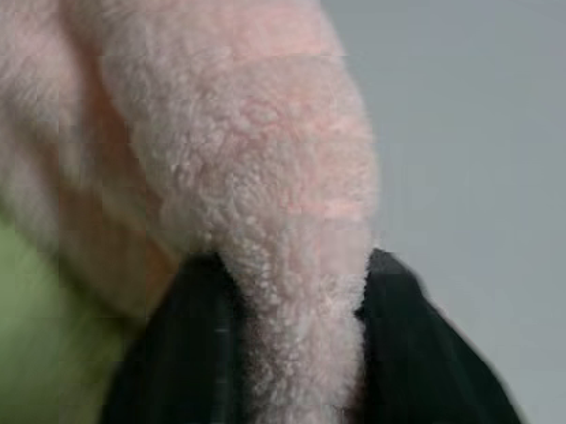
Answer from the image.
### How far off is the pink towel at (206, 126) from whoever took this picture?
7.5 centimetres

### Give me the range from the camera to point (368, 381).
7.1 centimetres

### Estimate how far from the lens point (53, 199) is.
11.0 centimetres

